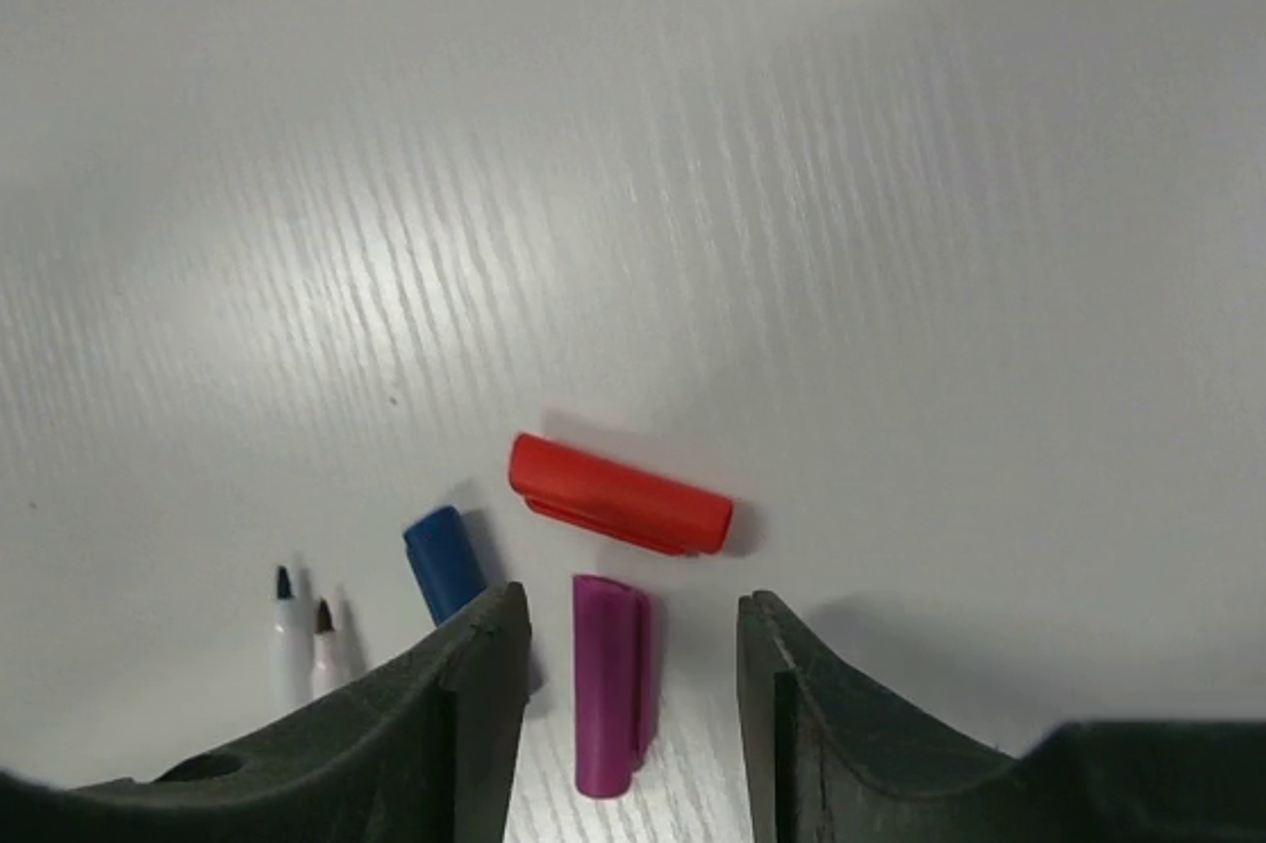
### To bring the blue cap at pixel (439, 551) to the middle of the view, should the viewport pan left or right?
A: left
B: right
A

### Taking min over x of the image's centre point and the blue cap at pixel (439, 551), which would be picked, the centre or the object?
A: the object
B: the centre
A

